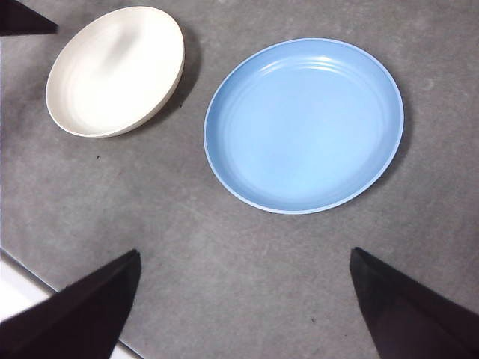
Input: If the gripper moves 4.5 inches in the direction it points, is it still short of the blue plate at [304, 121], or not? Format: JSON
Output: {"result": true}
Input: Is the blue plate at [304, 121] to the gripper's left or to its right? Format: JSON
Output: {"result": "right"}
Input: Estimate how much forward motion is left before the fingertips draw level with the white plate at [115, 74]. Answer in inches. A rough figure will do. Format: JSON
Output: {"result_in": 15}
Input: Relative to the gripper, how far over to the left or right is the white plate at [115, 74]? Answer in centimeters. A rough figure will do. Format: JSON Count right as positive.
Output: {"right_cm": -18}
